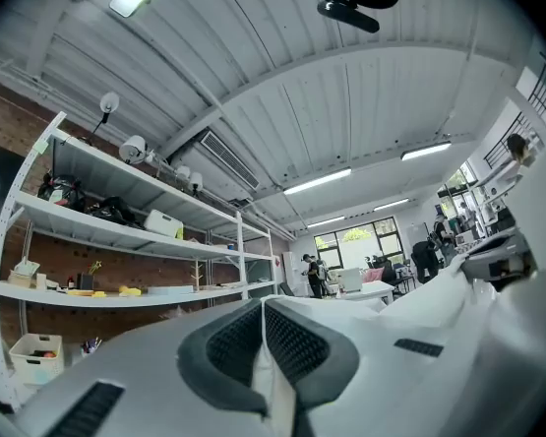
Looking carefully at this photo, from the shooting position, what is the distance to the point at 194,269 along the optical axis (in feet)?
5.61

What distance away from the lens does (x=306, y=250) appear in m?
5.86

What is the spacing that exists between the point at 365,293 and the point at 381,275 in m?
2.21

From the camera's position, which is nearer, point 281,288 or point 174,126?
point 174,126

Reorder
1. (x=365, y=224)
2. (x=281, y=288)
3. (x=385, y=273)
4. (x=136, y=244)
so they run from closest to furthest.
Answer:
(x=136, y=244) < (x=281, y=288) < (x=385, y=273) < (x=365, y=224)

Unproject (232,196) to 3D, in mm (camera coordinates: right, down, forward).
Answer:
(-702, -394, 2523)

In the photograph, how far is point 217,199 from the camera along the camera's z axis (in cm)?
236.2

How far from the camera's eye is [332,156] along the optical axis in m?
2.43

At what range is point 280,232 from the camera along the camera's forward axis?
4.85 meters

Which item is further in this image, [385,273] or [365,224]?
[365,224]

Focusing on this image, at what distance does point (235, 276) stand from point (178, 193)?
6.020ft

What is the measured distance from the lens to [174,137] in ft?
4.85

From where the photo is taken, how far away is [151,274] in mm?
1168

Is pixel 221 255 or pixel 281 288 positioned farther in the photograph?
pixel 281 288

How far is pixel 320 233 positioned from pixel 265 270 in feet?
13.31

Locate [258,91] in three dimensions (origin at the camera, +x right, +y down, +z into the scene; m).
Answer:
(-0.116, -1.200, 1.156)

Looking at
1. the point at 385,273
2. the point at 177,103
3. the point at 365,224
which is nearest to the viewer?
the point at 177,103

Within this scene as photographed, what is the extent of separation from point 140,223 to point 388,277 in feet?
15.27

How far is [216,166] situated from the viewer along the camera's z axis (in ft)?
5.98

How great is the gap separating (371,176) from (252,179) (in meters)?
2.69

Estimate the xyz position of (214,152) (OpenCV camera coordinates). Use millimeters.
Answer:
(-681, -805, 1621)

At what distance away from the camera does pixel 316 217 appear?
434.9 cm

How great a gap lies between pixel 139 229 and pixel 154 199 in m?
0.50
